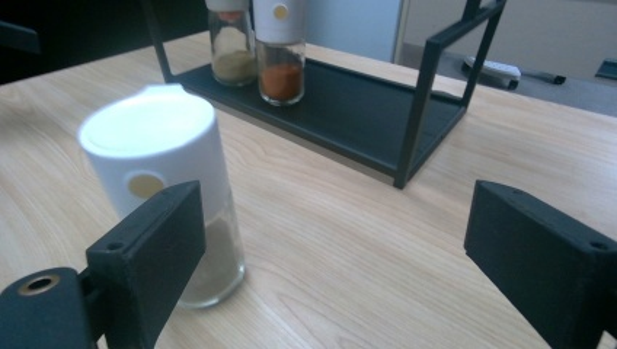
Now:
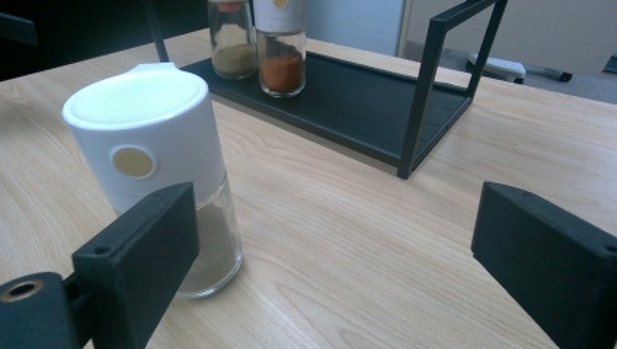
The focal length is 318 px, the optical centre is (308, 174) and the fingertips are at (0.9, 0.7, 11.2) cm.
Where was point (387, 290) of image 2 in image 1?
[383, 299]
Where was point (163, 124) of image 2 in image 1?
[175, 152]
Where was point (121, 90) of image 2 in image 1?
[133, 116]
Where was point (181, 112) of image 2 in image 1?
[191, 140]
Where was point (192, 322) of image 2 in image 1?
[197, 330]
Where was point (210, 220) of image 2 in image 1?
[215, 233]
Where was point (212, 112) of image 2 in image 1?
[218, 134]
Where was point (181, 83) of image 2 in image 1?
[190, 109]
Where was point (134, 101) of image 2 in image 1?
[146, 127]
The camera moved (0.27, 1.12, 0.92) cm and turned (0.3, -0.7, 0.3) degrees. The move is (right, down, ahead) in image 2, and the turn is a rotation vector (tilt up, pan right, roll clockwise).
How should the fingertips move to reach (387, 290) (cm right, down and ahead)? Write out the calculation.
Match in image 1: (383, 299)
Lens distortion: small
Without the rotation = (383, 299) rotated by (-0.3, 0.7, -0.3) degrees = (388, 301)
Parallax in y = 301 - 290 = 11 px
Pixels from centre = 301 - 174 = 127 px
Depth = (focal length * move down - pixels from centre * move ahead) / parallax = (318 * 1.12 - 127 * 0.92) / 11 = (356.16 - 116.84) / 11 = 239.32 / 11 = 21.8 cm
Right of the camera = (x - centre x) * depth / focal length = (387 - 308) * 21.8 / 318 = 5.4 cm
Down from the camera = (y - centre y) * depth / focal length = (290 - 174) * 21.8 / 318 = 8.0 cm
Offset = (right, down, depth) - fingertips = (5.4, 8.0, 21.8) - (0.9, 0.7, 11.2) = (4.5, 7.3, 10.6) cm
Between the fingers? no
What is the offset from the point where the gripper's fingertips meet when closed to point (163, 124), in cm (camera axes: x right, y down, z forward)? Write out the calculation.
Match in image 1: (175, 152)
Lens distortion: small
Without the rotation = (175, 152) rotated by (-0.3, 0.7, -0.3) degrees = (179, 154)
Parallax in y = 154 - 124 = 30 px
Pixels from centre = 154 - 174 = -20 px
Depth = (focal length * move down - pixels from centre * move ahead) / parallax = (318 * 1.12 - (-20) * 0.92) / 30 = (356.16 - (-18.4)) / 30 = 374.56 / 30 = 12.5 cm
Right of the camera = (x - centre x) * depth / focal length = (163 - 308) * 12.5 / 318 = -5.7 cm
Down from the camera = (y - centre y) * depth / focal length = (124 - 174) * 12.5 / 318 = -2.0 cm
Offset = (right, down, depth) - fingertips = (-5.7, -2.0, 12.5) - (0.9, 0.7, 11.2) = (-6.6, -2.7, 1.3) cm
Between the fingers? no
